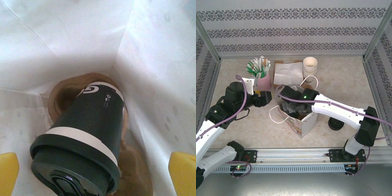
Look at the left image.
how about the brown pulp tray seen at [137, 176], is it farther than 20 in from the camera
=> No.
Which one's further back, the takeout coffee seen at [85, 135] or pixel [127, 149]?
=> Pixel [127, 149].
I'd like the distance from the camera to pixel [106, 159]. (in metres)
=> Approx. 0.124 m.
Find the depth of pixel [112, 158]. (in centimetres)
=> Approx. 13.0 cm.
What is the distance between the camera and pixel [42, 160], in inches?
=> Approx. 4.7 in.
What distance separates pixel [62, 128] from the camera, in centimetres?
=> Approx. 13.5 cm.
